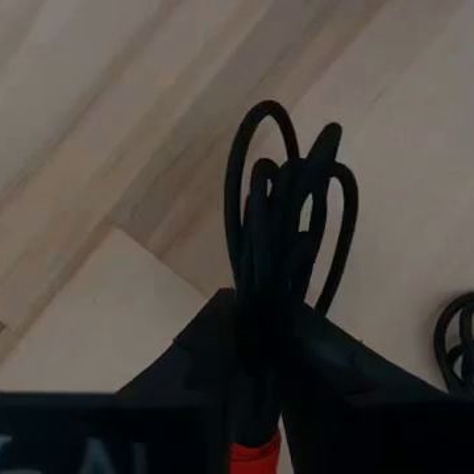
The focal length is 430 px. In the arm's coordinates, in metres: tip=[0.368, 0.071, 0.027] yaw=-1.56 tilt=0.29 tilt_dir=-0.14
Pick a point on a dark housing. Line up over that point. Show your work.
Dark housing: pixel (59, 441)
Where the gripper would land: (245, 290)
Offset right in the picture ≈ -0.026 m
Offset up in the picture ≈ 0.008 m (measured parallel to the ground, though from here the point appears below the landing spot)
Picture right, in the arm's axes = (cos(yaw), sin(yaw)) = (cos(-1.56), sin(-1.56)) = (0.011, -1.000)
Picture up, in the arm's axes = (-sin(yaw), cos(yaw)) = (1.000, 0.011)
Move = offset right · picture right + offset up · picture up = -0.026 · (0.011, -1.000) + 0.008 · (1.000, 0.011) = (0.008, 0.026) m
New position = tip + move = (0.368, 0.071) + (0.008, 0.026) = (0.376, 0.097) m
Length of the move = √(0.008² + 0.026²) = 0.027 m
Lined up to begin with (within 0.02 m)? 0.027 ≥ 0.02, so no
